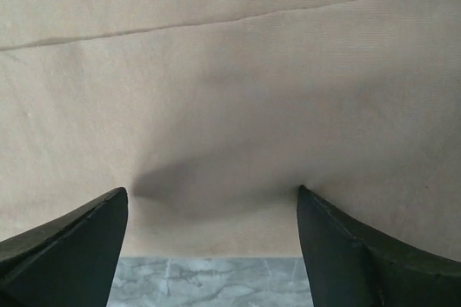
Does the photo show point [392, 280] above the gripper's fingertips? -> no
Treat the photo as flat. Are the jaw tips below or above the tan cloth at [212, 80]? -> below
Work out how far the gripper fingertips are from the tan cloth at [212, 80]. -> 5.0 cm
